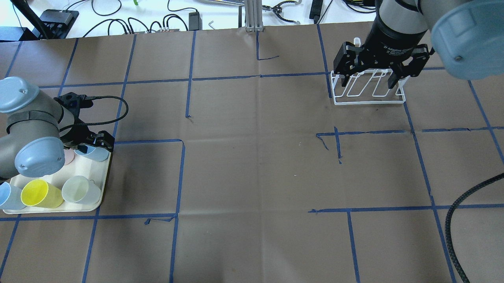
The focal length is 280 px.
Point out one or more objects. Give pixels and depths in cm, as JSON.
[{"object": "aluminium frame post", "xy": [253, 22], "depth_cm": 102.9}, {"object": "black braided cable", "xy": [449, 221], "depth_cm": 32.6}, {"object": "white wire cup rack", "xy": [368, 87], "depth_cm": 93.5}, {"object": "yellow plastic cup", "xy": [36, 192], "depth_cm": 80.1}]
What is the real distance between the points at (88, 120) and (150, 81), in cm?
24.8
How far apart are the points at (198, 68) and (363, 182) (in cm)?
68.5
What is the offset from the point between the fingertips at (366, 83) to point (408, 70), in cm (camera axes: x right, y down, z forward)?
5.5, -1.2, -5.5
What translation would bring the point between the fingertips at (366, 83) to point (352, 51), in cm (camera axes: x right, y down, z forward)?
-6.0, -3.6, -8.8
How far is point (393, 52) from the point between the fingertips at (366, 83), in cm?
14.2
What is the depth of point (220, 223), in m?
0.78
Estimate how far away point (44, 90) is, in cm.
102.0
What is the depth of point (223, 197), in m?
0.81
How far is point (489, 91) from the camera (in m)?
0.91
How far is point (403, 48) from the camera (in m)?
0.41
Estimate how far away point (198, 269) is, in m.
0.74
